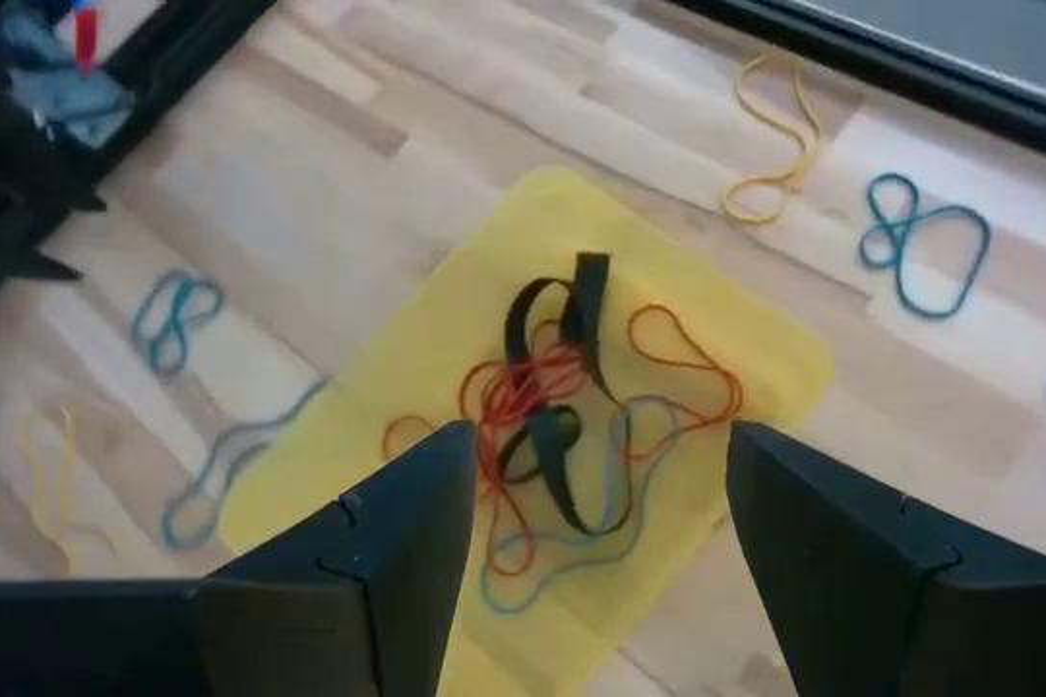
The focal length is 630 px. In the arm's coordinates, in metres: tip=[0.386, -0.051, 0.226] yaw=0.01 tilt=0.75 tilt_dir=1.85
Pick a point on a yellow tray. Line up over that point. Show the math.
Yellow tray: at (531, 651)
Spot straight below the gripper: (688, 540)
Error right in the image ≈ -0.082 m
Error up in the image ≈ -0.053 m
Image right, in the arm's axes = (cos(yaw), sin(yaw)) = (cos(0.01), sin(0.01)) = (1.000, 0.010)
Image up, in the arm's axes = (-sin(yaw), cos(yaw)) = (-0.010, 1.000)
Move = error right × image right + error up × image up = -0.082 × (1.000, 0.010) + (-0.053) × (-0.010, 1.000) = (-0.081, -0.054) m
Target = tip + move = (0.386, -0.051) + (-0.081, -0.054) = (0.305, -0.105) m
Distance to move = √((-0.081)² + (-0.054)²) = 0.097 m
Already lined up (within 0.02 m)? 0.097 ≥ 0.02, so no
